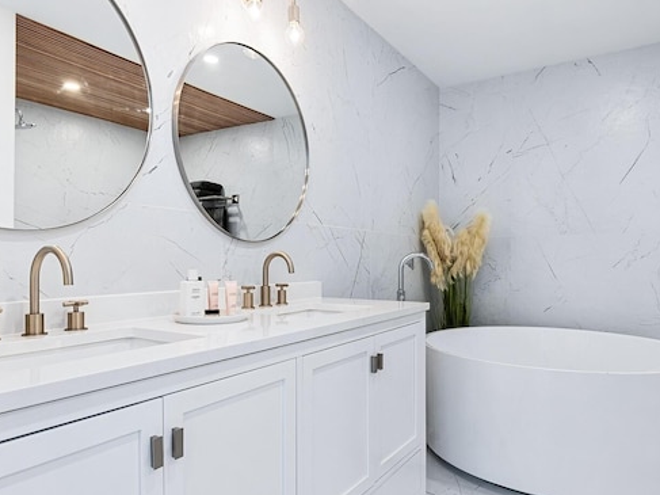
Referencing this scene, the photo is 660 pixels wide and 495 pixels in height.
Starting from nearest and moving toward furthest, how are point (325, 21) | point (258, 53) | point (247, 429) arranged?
point (247, 429)
point (258, 53)
point (325, 21)

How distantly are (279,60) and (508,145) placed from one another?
2106 millimetres

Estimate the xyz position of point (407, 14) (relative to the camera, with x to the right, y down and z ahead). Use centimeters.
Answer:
(41, -124, 269)

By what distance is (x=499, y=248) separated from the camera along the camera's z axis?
11.8 ft

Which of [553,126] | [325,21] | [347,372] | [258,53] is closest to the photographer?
[347,372]

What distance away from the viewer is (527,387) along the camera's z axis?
219 cm

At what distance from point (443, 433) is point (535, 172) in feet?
6.38

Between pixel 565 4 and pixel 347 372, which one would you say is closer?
pixel 347 372

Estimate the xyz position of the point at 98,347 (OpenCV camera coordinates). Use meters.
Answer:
(-0.57, 0.25, 1.19)

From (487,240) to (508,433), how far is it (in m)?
1.55

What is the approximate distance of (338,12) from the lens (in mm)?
2509

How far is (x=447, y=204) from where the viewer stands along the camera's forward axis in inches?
149

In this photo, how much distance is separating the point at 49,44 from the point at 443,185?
2.99 metres

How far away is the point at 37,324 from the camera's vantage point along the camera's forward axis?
1122mm

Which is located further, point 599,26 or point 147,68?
point 599,26

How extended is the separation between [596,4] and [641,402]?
2.00 metres

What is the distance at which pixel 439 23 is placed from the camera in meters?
2.82

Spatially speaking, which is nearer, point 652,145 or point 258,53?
point 258,53

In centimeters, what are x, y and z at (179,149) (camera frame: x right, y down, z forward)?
(-49, -31, 159)

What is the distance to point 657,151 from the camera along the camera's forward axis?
10.2 ft

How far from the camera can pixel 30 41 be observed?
4.03ft

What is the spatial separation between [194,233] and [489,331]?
2284 mm

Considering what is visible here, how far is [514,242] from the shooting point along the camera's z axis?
3.54 metres
